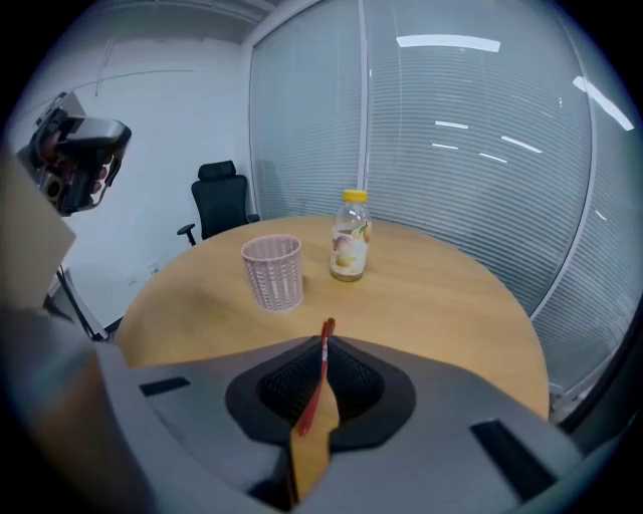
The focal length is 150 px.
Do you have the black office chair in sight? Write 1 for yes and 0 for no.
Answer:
1
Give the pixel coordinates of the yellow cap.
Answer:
[355, 196]
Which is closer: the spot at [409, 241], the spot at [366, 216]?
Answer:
the spot at [366, 216]
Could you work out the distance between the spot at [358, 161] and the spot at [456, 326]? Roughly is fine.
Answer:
31 in
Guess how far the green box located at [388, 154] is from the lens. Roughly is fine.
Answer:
not in the image
